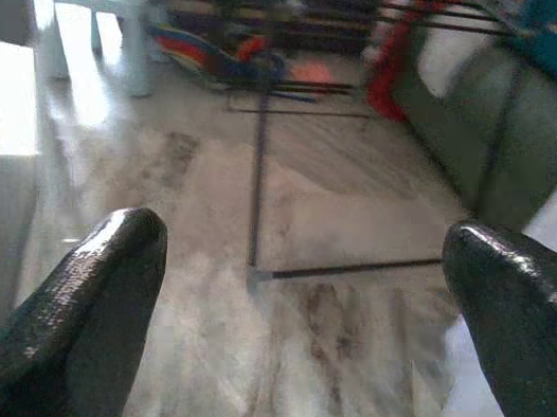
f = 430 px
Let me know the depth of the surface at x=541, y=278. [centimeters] Around 7.0 cm.
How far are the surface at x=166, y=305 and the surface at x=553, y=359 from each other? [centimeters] Around 87.5 cm.
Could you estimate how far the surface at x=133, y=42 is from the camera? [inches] Around 49.1 in.
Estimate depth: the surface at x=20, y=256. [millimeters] Around 455 mm.
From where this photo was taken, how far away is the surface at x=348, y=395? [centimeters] Around 82.3 cm.
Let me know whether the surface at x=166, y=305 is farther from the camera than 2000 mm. Nope.
